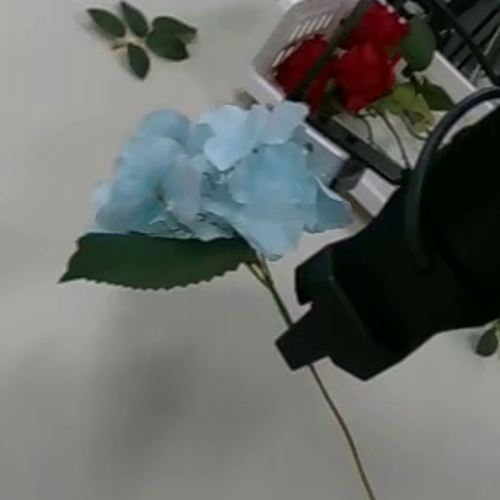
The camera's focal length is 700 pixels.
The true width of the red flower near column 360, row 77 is 3 in.
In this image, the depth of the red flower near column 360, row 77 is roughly 31 in.
